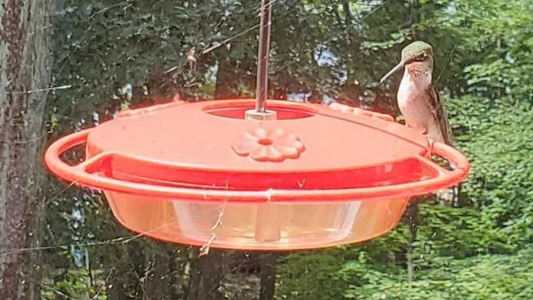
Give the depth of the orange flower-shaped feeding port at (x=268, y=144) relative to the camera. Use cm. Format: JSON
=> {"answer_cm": 72.6}
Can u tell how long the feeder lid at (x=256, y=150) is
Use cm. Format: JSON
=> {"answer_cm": 21.6}
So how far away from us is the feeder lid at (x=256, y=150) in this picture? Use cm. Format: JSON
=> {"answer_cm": 72.1}
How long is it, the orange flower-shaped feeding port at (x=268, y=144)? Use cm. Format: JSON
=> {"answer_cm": 3.7}
